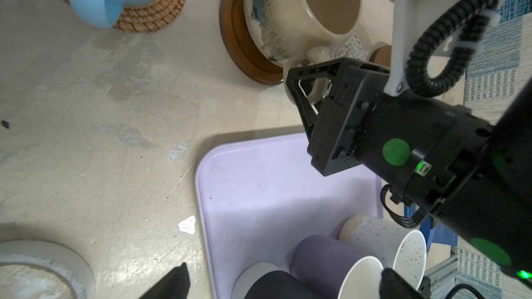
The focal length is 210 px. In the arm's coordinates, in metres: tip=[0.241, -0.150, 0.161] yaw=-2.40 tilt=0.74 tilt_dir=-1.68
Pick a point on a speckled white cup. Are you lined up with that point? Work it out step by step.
Speckled white cup: pixel (375, 235)
Going straight down, the gripper lands at: (207, 214)
Offset right in the picture ≈ 0.209 m
Offset up in the picture ≈ -0.047 m
Picture right, in the arm's axes = (cos(yaw), sin(yaw)) = (cos(-2.40), sin(-2.40)) = (-0.737, -0.675)
Picture up, in the arm's axes = (-sin(yaw), cos(yaw)) = (0.675, -0.737)
Move = offset right × picture right + offset up × picture up = 0.209 × (-0.737, -0.675) + (-0.047) × (0.675, -0.737) = (-0.186, -0.106) m
Goal = tip + move = (0.241, -0.150) + (-0.186, -0.106) = (0.055, -0.256) m
Distance to move = √((-0.186)² + (-0.106)²) = 0.214 m
Lined up (within 0.02 m)? 0.214 ≥ 0.02, so no
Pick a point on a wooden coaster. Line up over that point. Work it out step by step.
Wooden coaster: pixel (246, 56)
Going straight down, the gripper lands at: (207, 214)
Offset right in the picture ≈ 0.038 m
Offset up in the picture ≈ 0.155 m
Picture right, in the arm's axes = (cos(yaw), sin(yaw)) = (cos(-2.40), sin(-2.40)) = (-0.737, -0.675)
Picture up, in the arm's axes = (-sin(yaw), cos(yaw)) = (0.675, -0.737)
Move = offset right × picture right + offset up × picture up = 0.038 × (-0.737, -0.675) + 0.155 × (0.675, -0.737) = (0.077, -0.140) m
Goal = tip + move = (0.241, -0.150) + (0.077, -0.140) = (0.318, -0.290) m
Distance to move = √(0.077² + (-0.140)²) = 0.160 m
Lined up to begin with (within 0.02 m)? 0.160 ≥ 0.02, so no
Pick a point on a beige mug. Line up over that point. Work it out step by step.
Beige mug: pixel (302, 19)
Going straight down, the gripper lands at: (207, 214)
Offset right in the picture ≈ 0.045 m
Offset up in the picture ≈ 0.150 m
Picture right, in the arm's axes = (cos(yaw), sin(yaw)) = (cos(-2.40), sin(-2.40)) = (-0.737, -0.675)
Picture up, in the arm's axes = (-sin(yaw), cos(yaw)) = (0.675, -0.737)
Move = offset right × picture right + offset up × picture up = 0.045 × (-0.737, -0.675) + 0.150 × (0.675, -0.737) = (0.068, -0.141) m
Goal = tip + move = (0.241, -0.150) + (0.068, -0.141) = (0.309, -0.291) m
Distance to move = √(0.068² + (-0.141)²) = 0.157 m
Lined up to begin with (within 0.02 m)? 0.157 ≥ 0.02, so no
